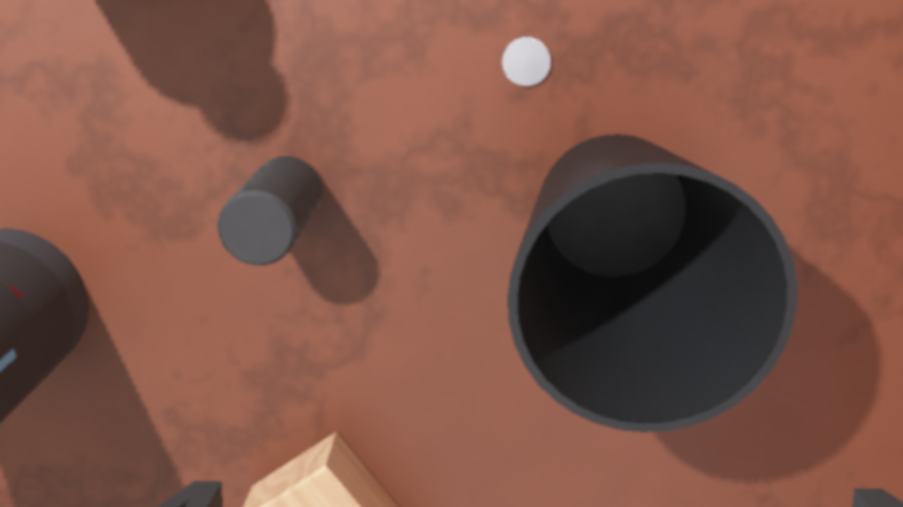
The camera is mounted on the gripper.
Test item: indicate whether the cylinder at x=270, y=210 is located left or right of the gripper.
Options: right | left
left
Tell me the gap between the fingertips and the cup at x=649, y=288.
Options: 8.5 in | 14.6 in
8.5 in
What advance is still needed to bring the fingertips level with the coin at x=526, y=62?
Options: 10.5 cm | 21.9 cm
21.9 cm
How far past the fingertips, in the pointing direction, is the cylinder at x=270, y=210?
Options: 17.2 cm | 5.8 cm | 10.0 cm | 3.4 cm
17.2 cm
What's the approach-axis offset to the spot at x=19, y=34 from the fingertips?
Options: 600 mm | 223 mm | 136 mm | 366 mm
223 mm
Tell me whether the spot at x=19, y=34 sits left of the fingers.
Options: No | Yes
Yes
